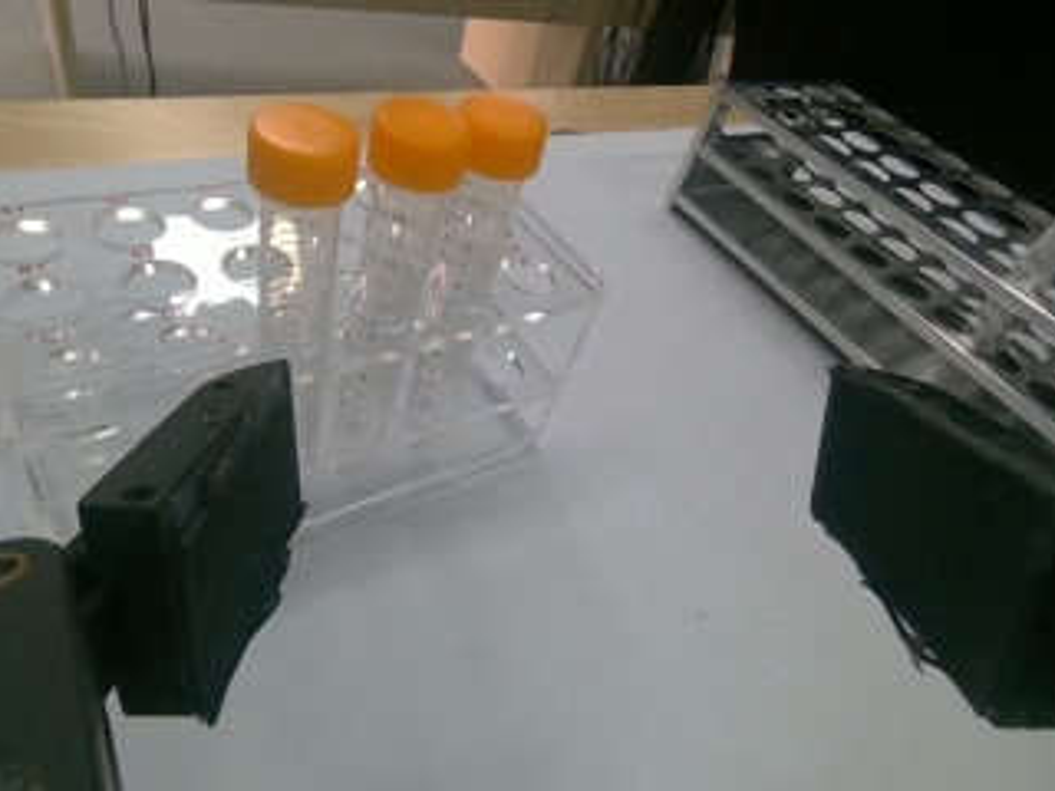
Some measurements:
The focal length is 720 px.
- Which half of a mirrored copy of this photo contains the part of the metal rack at column 769, row 189, left or right?
- left
- Which way should the camera pan to bring the metal rack at column 769, row 189 to the centre of the view, left or right?
- right
